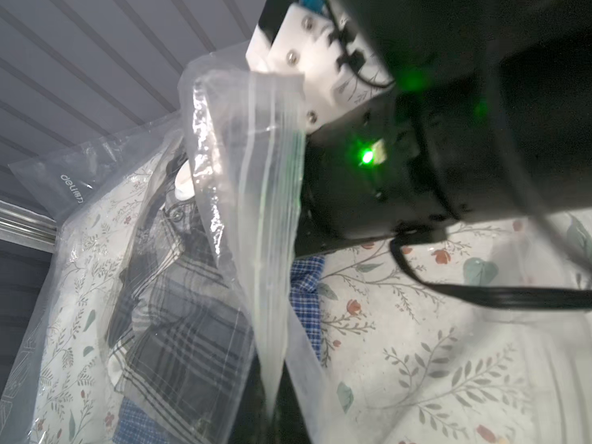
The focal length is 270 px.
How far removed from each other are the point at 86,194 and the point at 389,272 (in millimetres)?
538

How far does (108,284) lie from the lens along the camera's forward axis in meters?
0.369

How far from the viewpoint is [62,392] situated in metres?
0.334

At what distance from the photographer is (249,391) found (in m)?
0.074

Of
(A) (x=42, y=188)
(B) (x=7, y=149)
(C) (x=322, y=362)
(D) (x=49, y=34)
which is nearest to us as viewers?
(C) (x=322, y=362)

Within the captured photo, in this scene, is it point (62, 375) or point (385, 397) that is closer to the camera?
point (385, 397)

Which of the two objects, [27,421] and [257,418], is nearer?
[257,418]

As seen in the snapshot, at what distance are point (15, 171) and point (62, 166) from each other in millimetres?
74

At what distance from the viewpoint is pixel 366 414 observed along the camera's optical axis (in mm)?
206

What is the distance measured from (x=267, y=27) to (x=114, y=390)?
38.1 centimetres

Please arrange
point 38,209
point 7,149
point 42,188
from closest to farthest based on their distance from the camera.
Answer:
point 7,149, point 42,188, point 38,209

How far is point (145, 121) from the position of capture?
1.425 ft

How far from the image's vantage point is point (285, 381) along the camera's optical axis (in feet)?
0.263

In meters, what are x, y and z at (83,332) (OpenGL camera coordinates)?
(-0.302, -0.147, -0.356)

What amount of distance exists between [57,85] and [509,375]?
0.568 meters

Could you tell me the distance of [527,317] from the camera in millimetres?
193

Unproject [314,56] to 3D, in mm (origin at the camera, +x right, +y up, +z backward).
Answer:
(9, 81, -142)

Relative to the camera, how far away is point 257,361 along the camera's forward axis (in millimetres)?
85

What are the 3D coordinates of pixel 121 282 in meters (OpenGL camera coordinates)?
(-0.245, -0.079, -0.354)

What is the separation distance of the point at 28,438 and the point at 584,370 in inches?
22.66

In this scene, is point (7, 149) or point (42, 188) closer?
point (7, 149)

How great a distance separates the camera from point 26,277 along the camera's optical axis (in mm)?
462

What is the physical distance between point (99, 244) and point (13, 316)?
0.208 m
